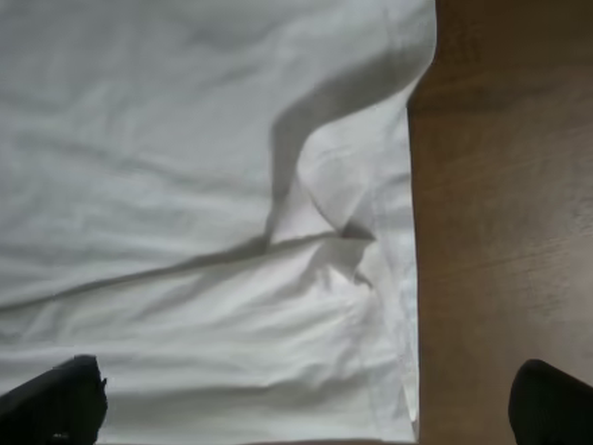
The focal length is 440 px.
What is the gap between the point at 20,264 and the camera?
27.4 cm

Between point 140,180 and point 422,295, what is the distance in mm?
161

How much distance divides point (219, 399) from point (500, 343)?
7.05 inches

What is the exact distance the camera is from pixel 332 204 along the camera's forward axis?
0.710ft

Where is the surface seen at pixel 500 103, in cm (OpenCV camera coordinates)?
(8.7, -5.1, 18.4)

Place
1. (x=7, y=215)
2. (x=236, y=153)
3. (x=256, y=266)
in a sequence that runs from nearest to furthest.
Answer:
(x=236, y=153) < (x=256, y=266) < (x=7, y=215)

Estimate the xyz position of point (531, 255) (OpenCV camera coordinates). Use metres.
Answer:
(0.114, 0.016, 0.208)

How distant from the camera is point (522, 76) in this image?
6.99 inches

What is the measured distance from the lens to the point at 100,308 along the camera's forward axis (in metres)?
0.275

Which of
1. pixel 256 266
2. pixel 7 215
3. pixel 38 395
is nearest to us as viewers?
pixel 38 395

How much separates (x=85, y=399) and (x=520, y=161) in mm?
187

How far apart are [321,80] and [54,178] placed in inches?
6.18

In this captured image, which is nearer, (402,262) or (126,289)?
(402,262)

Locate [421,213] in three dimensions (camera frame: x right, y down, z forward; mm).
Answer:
(61, -4, 211)

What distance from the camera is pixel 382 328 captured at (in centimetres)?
24.1

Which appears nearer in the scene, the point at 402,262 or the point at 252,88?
the point at 252,88

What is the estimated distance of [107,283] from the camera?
0.267 metres

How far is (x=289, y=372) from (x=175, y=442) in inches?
4.65

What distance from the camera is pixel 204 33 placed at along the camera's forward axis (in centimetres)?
19.5

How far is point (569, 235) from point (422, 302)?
0.254 feet

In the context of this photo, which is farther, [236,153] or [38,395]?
[236,153]

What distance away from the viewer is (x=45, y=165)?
24.0cm

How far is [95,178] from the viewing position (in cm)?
23.8
